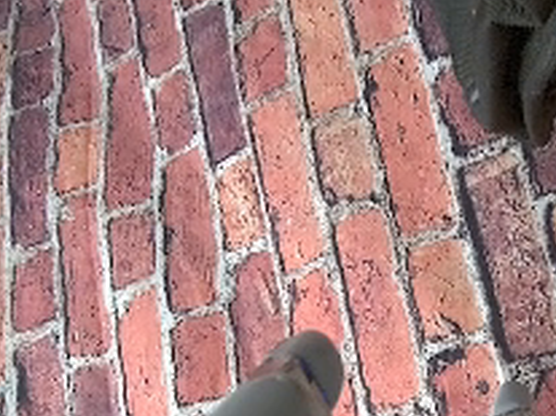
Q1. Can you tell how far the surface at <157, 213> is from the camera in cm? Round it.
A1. 77 cm

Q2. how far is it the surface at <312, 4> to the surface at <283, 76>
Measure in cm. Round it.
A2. 8 cm

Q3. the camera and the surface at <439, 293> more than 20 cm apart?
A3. yes

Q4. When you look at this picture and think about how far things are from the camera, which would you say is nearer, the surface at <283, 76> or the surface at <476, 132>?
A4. the surface at <476, 132>

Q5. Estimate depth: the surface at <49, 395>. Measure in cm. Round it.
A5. 76 cm

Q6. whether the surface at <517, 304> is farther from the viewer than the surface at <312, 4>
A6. no

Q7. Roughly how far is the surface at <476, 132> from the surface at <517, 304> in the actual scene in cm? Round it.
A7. 16 cm

